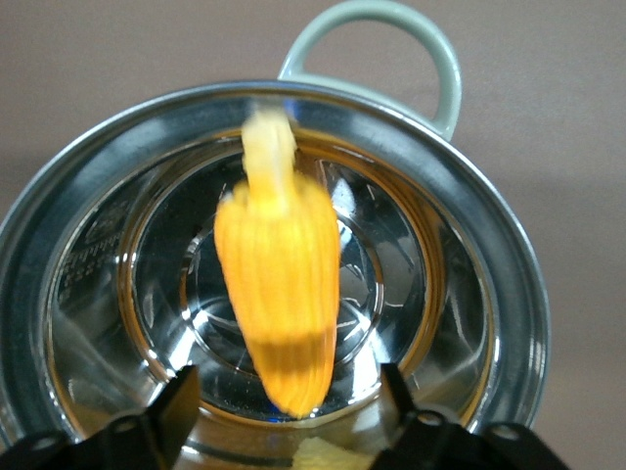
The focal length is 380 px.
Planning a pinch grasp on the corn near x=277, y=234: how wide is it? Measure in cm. 5.6 cm, roughly.
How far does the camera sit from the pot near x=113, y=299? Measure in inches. Maybe 8.6 in.
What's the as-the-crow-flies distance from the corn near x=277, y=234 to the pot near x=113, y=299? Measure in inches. Around 4.7 in.
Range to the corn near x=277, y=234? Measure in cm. About 16.4 cm.
